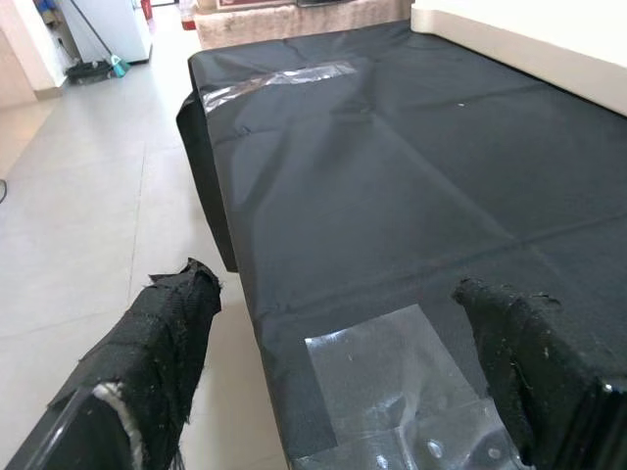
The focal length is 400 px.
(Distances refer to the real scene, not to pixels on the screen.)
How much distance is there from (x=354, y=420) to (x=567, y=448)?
4.02 inches

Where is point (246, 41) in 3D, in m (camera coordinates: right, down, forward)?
(-0.163, -0.463, 0.938)

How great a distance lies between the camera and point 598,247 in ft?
0.716

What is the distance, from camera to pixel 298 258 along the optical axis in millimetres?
234

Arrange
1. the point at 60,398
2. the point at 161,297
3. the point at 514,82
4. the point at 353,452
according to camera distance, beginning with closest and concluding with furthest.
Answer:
1. the point at 60,398
2. the point at 161,297
3. the point at 353,452
4. the point at 514,82

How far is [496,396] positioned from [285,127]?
319mm

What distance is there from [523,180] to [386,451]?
0.210 meters

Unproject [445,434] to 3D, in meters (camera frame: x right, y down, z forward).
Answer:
(0.049, 0.075, 0.151)

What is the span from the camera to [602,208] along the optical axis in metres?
0.245

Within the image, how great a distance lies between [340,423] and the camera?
0.156 m

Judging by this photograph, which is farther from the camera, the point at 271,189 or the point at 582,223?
the point at 271,189

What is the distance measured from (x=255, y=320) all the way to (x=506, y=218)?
163mm

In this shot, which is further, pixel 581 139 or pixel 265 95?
pixel 265 95

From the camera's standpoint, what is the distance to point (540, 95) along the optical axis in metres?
0.387

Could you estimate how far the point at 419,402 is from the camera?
16.1 cm

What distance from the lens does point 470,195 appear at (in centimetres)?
26.8

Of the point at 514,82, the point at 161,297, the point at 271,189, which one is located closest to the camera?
the point at 161,297

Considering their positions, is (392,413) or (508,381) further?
(392,413)

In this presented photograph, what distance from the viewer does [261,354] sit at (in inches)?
7.44

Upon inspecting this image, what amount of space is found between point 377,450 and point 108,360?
0.117 meters

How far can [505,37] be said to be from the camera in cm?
47.0

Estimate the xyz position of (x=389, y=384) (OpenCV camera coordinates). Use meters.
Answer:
(0.031, 0.062, 0.169)

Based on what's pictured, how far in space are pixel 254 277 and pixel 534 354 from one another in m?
0.170
